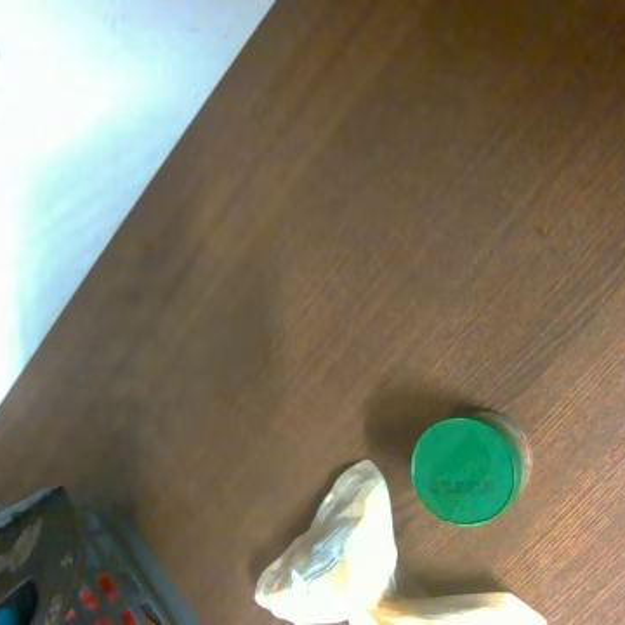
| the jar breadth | 69 millimetres |
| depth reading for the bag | 390 millimetres |
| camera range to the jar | 344 millimetres |
